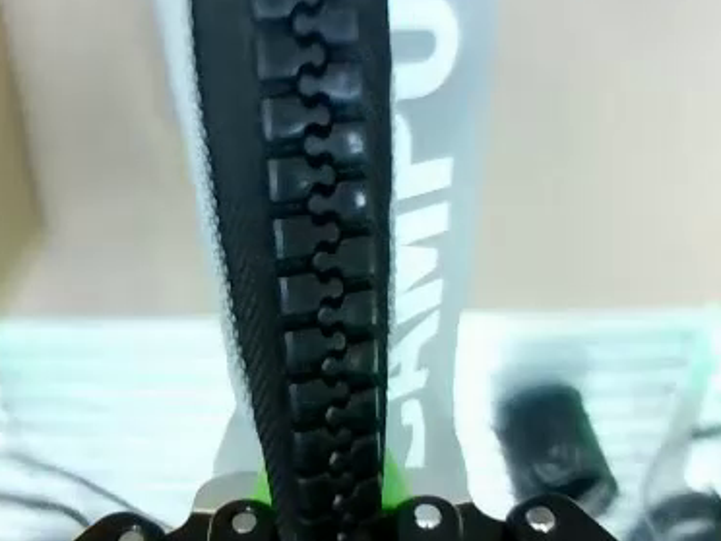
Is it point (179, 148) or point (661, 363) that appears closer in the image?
point (179, 148)

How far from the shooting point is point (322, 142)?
0.08m

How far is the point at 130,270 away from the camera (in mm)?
304

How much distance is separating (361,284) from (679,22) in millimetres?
239

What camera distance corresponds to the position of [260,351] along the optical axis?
9.4 centimetres

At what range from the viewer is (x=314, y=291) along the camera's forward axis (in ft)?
0.29

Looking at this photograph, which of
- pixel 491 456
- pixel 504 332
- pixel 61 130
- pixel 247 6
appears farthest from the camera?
pixel 491 456

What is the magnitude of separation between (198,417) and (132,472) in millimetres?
94

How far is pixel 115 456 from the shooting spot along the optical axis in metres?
0.57

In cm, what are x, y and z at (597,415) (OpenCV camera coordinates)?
(20.7, 12.5, 57.9)

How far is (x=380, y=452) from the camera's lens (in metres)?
0.10

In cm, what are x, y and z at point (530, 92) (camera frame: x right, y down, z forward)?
(6.9, -7.1, 27.4)

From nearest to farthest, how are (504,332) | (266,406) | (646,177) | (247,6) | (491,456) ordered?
(247,6)
(266,406)
(646,177)
(504,332)
(491,456)

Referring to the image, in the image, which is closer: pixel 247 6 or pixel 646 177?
pixel 247 6

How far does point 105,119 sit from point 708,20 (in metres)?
0.25

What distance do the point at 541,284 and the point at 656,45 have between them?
12.2 centimetres

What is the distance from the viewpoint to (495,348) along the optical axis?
0.54 meters

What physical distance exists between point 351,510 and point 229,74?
0.214ft

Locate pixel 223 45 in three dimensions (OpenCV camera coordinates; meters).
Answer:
(-0.015, -0.025, 0.075)

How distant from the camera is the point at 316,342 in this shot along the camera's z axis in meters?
0.09

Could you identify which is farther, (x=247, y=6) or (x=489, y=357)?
(x=489, y=357)

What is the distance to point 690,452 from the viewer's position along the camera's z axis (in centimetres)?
60.5
